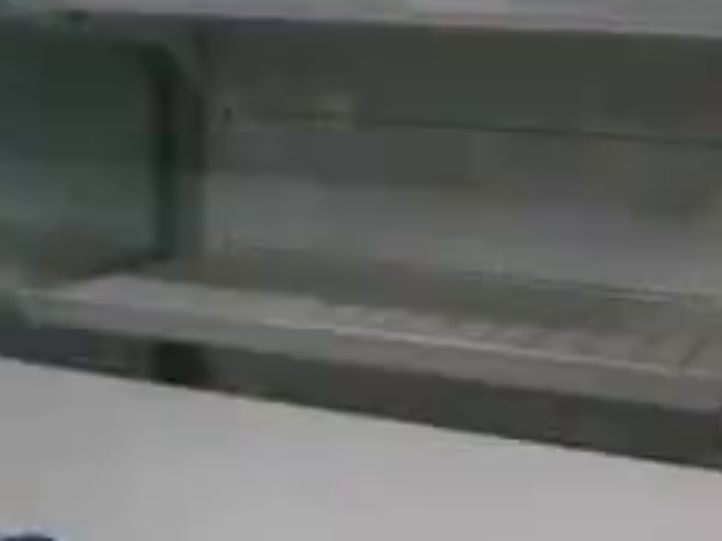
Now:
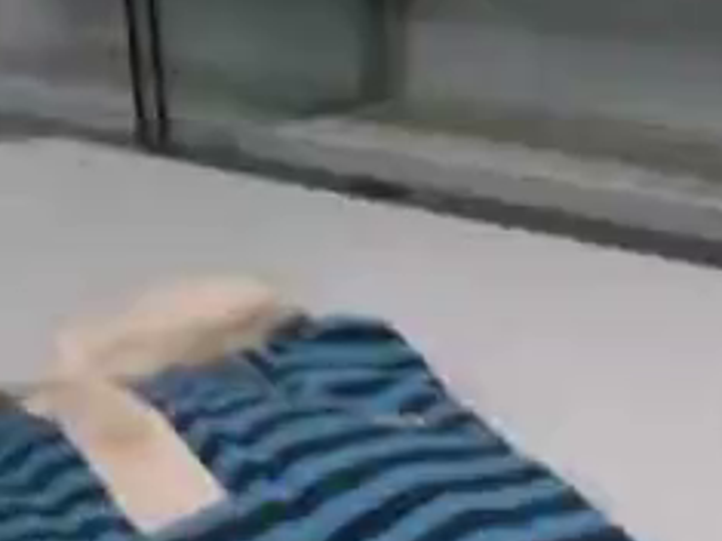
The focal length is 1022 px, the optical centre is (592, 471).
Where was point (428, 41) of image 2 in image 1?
[220, 195]
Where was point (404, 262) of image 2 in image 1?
[145, 447]
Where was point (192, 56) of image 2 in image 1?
out of view
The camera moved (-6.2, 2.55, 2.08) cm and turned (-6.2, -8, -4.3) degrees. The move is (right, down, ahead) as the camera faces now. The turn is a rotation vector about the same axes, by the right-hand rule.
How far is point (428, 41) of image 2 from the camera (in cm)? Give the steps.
Same point in image 1: (220, 195)
Lens distortion: small
With the camera's turn undone = (220, 195) rotated by (6.2, 8, 4.3) degrees = (390, 63)
Disparity in x = 390 - 428 = -38 px
Pixels from centre = 390 - 592 = -202 px
Depth = (focal length × move right - pixels from centre × move ahead) / disparity = (1022 × (-6.2) - (-202) × 2.08) / (-38) = (-6336.4 - (-420.16)) / (-38) = -5916.24 / (-38) = 155.7 cm
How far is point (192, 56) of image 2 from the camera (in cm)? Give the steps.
Same point in image 1: out of view, so can't triangulate
Depth ≈ 122.1 cm
